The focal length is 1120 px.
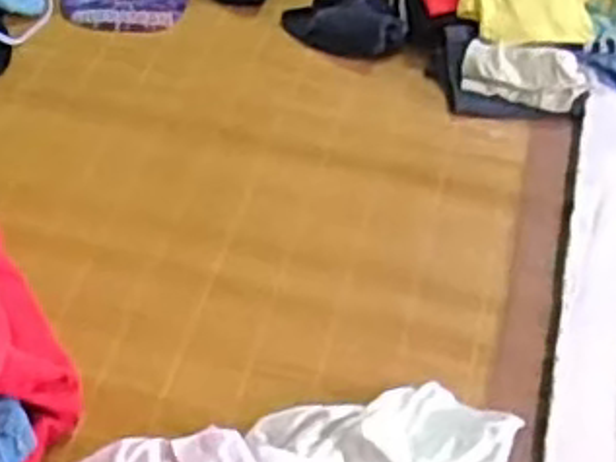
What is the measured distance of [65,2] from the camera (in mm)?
1383

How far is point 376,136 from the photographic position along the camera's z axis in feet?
4.031

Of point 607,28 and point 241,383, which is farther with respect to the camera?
point 607,28

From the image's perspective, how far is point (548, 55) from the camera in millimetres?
1287

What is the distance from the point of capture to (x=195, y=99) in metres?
1.254

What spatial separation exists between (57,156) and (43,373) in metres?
0.329

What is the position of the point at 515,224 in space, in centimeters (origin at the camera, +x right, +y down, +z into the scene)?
(20.4, -0.8, 115.0)

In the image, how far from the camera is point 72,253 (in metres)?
1.098

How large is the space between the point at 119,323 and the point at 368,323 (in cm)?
23.1

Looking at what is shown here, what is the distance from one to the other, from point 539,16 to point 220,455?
0.689m

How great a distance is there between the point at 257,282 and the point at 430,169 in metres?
0.239

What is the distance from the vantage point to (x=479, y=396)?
100.6cm

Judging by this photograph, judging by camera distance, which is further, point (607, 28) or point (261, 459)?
point (607, 28)

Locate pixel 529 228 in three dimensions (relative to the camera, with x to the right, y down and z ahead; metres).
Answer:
(0.217, -0.004, 1.148)

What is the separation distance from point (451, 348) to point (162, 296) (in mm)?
273

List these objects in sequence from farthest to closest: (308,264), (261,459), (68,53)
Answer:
(68,53)
(308,264)
(261,459)

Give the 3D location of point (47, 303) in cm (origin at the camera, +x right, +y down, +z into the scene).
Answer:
(-24.7, 7.0, 104.9)

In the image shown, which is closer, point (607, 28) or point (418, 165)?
point (418, 165)

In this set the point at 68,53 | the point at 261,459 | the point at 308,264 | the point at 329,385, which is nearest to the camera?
the point at 261,459

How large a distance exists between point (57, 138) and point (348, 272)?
0.355 meters

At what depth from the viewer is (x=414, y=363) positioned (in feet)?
3.346

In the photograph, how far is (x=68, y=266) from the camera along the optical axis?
42.72 inches

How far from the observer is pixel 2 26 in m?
1.297
